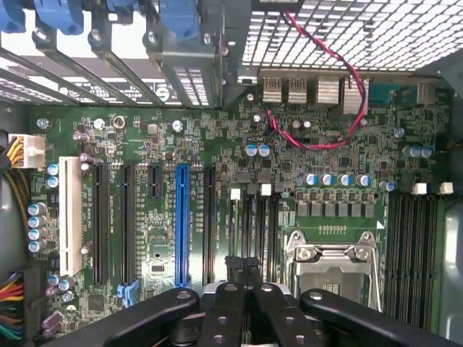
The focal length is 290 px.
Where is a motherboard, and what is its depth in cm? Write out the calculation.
Location: (166, 191)
Opposite edges: (46, 218), (423, 196)
Size in pixels = sqrt((423 - 46)**2 + (218 - 196)**2) = 378 px
Actual size ~ 28.8 cm
Depth = focal length * actual size / size in pixels = 290 * 28.8 / 378 = 22.1 cm
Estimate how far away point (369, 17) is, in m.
0.115
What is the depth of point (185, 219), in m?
0.208
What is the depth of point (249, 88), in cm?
21.1
